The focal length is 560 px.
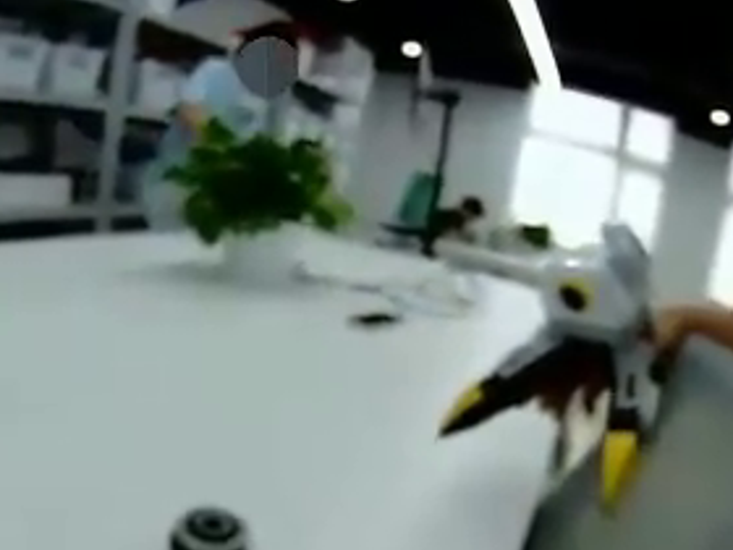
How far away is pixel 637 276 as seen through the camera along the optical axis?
369 mm

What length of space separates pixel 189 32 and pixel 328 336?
268.8 cm

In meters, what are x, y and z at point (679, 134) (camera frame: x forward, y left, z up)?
(4.823, -3.132, 1.540)

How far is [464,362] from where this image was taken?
0.82m

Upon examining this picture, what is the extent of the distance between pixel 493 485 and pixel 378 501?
0.397ft

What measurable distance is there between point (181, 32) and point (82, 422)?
297.0 cm

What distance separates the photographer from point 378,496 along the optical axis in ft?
1.27

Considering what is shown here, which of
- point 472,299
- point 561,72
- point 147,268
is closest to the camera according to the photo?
point 147,268

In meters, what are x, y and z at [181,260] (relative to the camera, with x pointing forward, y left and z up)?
(1.164, 0.394, 0.039)

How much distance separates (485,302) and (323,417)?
1.00 metres

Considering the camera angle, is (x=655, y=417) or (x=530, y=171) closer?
(x=655, y=417)

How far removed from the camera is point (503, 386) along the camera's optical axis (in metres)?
0.42

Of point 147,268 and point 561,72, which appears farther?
point 561,72

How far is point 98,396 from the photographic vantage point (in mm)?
440

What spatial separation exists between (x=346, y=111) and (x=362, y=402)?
470.8 centimetres

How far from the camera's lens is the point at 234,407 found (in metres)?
0.48

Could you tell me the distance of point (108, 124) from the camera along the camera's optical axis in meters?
2.48

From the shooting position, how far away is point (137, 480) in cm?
33.0

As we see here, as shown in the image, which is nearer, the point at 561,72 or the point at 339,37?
the point at 339,37

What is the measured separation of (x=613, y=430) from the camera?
0.36 metres

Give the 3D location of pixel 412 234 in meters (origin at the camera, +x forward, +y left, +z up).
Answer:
(2.366, -0.196, 0.175)

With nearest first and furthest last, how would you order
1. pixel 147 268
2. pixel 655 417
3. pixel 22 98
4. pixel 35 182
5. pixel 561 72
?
pixel 655 417 < pixel 147 268 < pixel 22 98 < pixel 35 182 < pixel 561 72

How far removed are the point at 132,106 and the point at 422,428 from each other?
2688 millimetres
